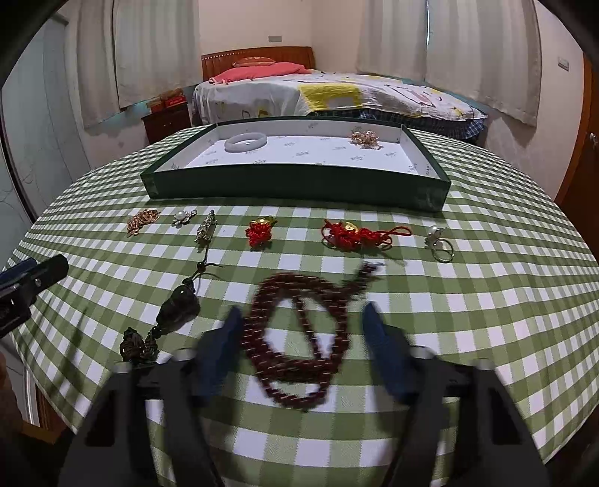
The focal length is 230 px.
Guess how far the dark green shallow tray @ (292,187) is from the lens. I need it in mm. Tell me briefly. Somewhere near 201 millimetres.
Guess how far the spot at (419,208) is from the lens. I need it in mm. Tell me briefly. Somewhere near 194 millimetres.
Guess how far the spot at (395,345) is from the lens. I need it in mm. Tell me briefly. Somewhere near 80 millimetres.
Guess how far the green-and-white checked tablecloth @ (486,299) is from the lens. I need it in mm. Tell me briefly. Somewhere near 122 millimetres.
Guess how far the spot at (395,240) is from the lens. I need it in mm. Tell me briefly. Somewhere near 168 millimetres.
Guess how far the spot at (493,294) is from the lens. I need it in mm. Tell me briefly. Somewhere near 125 millimetres.
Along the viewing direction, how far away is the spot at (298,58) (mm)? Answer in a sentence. It's roughly 2080 millimetres from the lens.
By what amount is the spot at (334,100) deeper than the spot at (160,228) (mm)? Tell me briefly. Around 375 millimetres, I think.
